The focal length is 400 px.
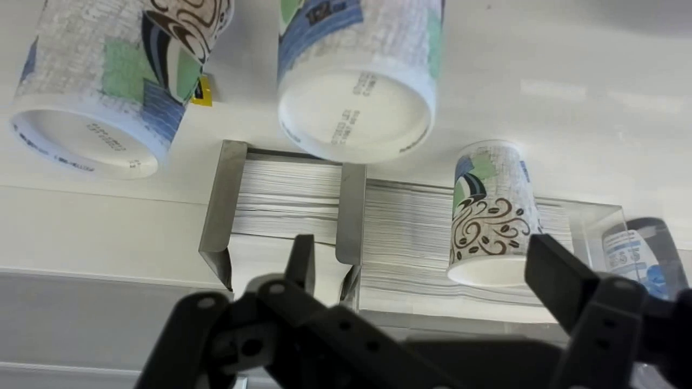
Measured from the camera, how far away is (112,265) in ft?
1.575

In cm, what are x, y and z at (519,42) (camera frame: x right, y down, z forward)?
(10.7, -9.8, 25.1)

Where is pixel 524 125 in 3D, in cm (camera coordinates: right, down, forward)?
(14.5, -6.0, 32.9)

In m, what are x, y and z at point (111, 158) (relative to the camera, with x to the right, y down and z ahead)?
(-0.121, -0.020, 0.202)

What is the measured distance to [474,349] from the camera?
92 mm

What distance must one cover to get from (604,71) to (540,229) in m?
0.124

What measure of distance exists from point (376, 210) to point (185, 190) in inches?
9.43

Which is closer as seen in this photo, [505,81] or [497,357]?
[497,357]

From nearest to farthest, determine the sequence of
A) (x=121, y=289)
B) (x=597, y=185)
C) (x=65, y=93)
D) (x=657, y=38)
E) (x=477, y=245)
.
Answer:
(x=65, y=93) → (x=657, y=38) → (x=477, y=245) → (x=597, y=185) → (x=121, y=289)

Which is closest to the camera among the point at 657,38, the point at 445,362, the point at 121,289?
the point at 445,362

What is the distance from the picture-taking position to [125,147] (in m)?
0.189

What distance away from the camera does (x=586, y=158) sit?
1.212 ft

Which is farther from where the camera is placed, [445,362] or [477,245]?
[477,245]

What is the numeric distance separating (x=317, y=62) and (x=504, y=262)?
0.743 feet

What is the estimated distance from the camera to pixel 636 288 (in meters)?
0.114

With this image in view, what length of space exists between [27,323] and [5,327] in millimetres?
22

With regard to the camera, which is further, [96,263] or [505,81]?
[96,263]

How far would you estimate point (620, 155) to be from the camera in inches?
14.23

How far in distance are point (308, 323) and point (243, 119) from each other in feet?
0.930

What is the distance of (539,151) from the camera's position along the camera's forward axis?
1.197ft

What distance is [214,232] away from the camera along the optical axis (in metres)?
0.335

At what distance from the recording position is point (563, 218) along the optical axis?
1.478 ft

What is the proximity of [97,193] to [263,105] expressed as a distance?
0.320 meters
